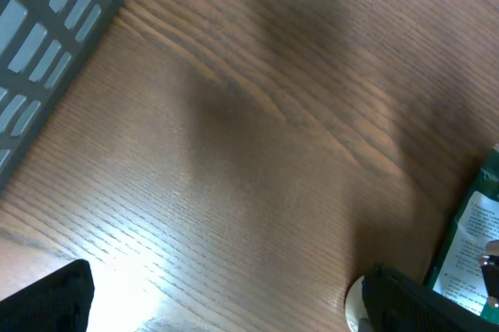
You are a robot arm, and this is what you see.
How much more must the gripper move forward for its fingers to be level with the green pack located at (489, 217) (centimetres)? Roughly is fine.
15
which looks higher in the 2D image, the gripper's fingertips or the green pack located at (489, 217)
the green pack located at (489, 217)
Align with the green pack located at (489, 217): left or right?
right
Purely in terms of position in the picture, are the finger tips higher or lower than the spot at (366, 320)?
higher
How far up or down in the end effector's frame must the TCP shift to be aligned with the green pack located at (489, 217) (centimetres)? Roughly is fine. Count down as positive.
8
